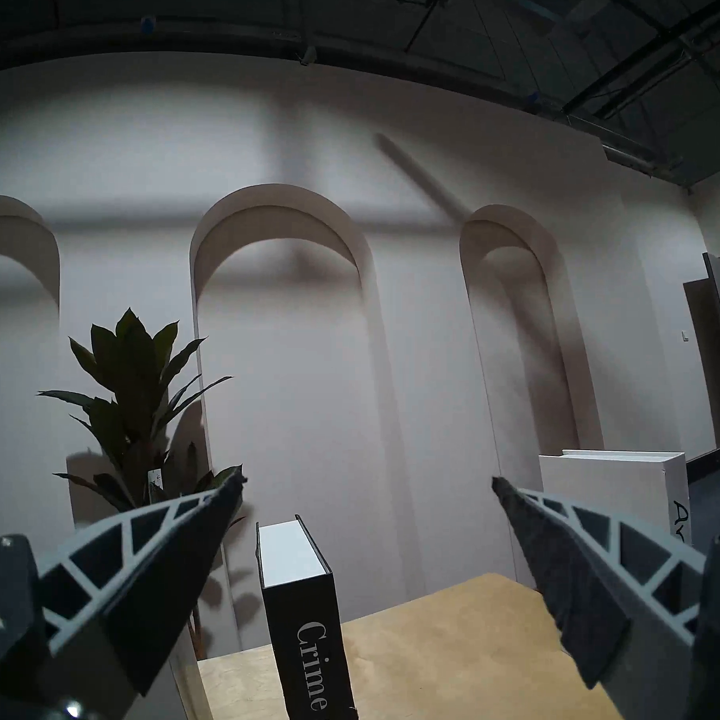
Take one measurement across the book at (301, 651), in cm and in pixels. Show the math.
Physical size ≈ 3.9 cm
Opposite edges: (274, 657), (343, 644)
Size in pixels = √((343 − 274)² + (657 − 644)²) = 70 px
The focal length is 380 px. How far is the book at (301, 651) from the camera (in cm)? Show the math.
Depth = focal length × physical size ÷ size in pixels = 380 × 3.9 ÷ 70 = 21.2 cm
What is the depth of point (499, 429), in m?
2.120
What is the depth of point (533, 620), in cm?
54.5
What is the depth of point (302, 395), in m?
1.748
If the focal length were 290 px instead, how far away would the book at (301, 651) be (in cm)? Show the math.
Depth = focal length × physical size ÷ size in pixels = 290 × 3.9 ÷ 70 = 16.2 cm
